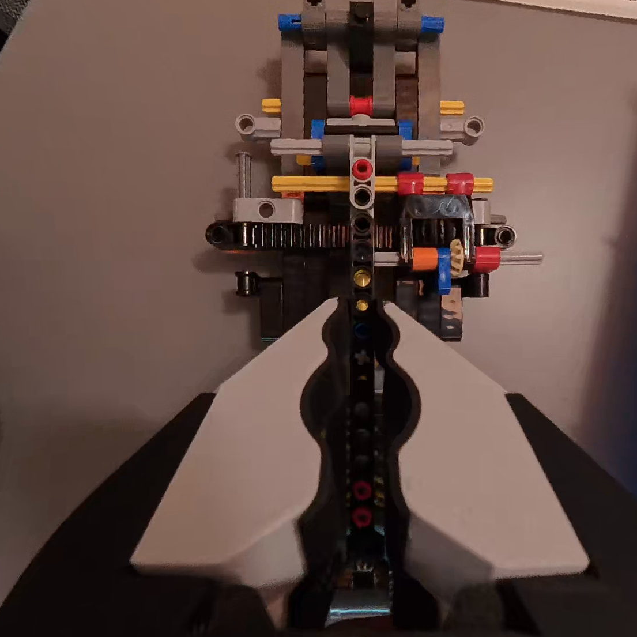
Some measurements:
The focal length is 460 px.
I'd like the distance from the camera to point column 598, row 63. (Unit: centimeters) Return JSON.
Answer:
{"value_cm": 18.3}
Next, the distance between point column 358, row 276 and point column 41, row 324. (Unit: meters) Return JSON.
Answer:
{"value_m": 0.127}
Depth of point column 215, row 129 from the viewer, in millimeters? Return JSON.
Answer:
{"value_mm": 190}
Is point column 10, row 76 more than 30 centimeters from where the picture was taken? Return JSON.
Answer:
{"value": false}
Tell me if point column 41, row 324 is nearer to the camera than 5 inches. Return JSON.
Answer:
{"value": false}
